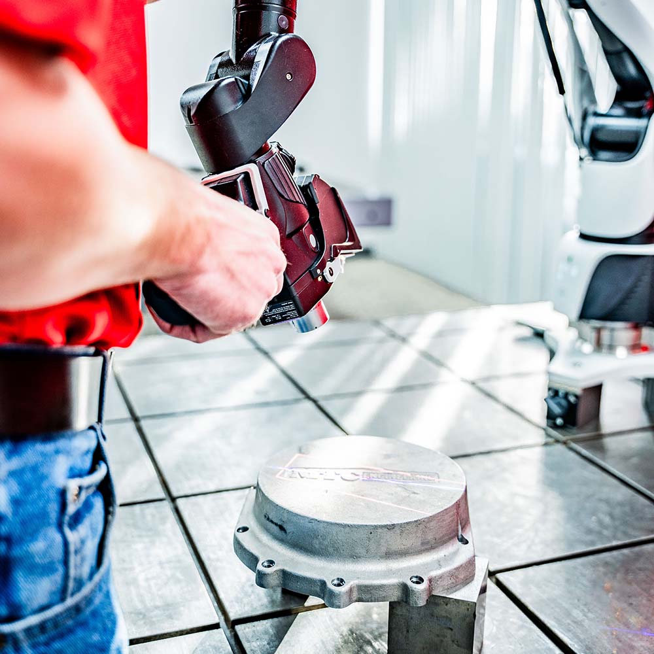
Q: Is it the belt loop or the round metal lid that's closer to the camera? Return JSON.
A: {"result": "belt loop"}
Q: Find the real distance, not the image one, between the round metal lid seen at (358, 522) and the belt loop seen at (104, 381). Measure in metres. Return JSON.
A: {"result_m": 0.398}
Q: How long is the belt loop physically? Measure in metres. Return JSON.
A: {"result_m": 0.055}
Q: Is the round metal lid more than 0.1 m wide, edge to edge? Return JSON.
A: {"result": true}
